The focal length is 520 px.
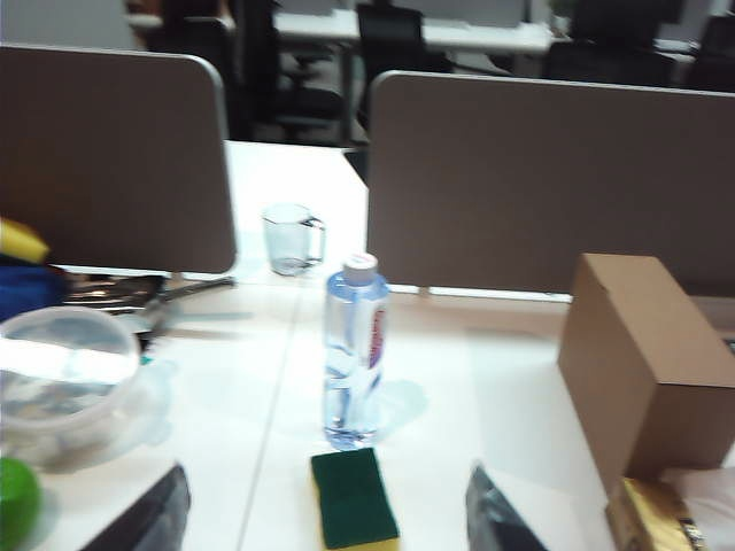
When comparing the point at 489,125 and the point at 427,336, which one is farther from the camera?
the point at 427,336

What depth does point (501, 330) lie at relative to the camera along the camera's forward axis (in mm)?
799

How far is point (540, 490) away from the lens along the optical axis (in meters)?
0.557

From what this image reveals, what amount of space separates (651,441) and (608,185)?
389 millimetres

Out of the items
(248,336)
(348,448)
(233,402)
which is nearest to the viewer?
(348,448)

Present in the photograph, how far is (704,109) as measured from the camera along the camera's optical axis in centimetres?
68.8

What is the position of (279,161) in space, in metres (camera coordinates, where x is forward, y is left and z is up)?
(1.373, 0.257, 0.305)

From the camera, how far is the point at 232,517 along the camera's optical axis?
1.673 ft

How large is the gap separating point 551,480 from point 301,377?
1.062 feet

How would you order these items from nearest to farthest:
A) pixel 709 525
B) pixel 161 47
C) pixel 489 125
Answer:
pixel 709 525 < pixel 489 125 < pixel 161 47

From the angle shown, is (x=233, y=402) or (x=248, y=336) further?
(x=248, y=336)

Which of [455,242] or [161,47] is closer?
[455,242]

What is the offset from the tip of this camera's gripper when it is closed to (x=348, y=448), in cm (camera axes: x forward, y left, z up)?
(48.7, 2.3, -15.3)

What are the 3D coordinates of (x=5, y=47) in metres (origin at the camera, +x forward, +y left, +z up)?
(0.638, 0.458, 0.283)

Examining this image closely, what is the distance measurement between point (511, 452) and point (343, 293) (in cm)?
28.6

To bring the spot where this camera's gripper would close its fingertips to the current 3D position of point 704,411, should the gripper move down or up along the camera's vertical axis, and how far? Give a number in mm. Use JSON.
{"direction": "down", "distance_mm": 82}

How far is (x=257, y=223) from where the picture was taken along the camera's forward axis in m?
1.057

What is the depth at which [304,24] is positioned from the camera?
358.2 centimetres

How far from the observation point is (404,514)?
0.523m

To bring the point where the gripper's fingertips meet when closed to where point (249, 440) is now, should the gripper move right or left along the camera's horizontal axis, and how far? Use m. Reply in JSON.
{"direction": "left", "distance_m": 0.135}

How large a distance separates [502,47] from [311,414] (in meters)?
3.284

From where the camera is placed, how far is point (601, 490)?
22.11 inches

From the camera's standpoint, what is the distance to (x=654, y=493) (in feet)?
1.610

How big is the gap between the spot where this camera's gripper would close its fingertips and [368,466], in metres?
0.466

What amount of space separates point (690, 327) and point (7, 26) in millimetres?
2638

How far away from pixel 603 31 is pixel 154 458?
2.575 meters

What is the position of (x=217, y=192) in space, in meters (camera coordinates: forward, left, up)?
(0.746, 0.228, 0.121)
